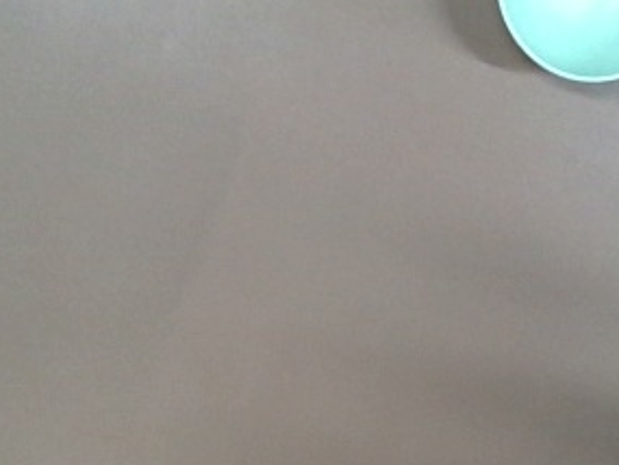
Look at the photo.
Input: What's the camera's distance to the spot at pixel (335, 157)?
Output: 24.3 in
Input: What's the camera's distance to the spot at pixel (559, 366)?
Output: 25.5 in
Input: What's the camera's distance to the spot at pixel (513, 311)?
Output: 25.2 in
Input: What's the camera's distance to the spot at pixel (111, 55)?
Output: 23.7 in
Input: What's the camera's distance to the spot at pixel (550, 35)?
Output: 22.9 in
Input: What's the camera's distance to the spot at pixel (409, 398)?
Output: 25.7 in
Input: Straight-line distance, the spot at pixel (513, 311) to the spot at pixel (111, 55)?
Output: 13.8 in
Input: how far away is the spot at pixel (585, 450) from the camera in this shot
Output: 26.1 in
